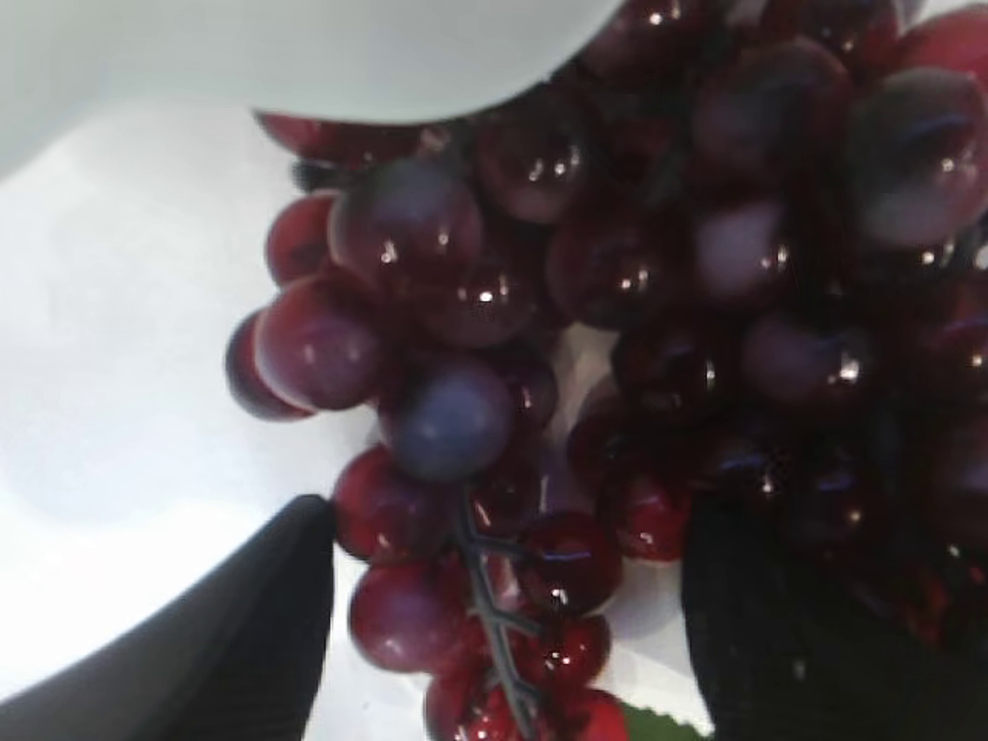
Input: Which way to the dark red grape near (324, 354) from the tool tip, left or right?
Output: Left, I think.
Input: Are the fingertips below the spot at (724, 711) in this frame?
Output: No.
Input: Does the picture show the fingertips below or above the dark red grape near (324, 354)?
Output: The fingertips appear below the dark red grape near (324, 354) in the picture.
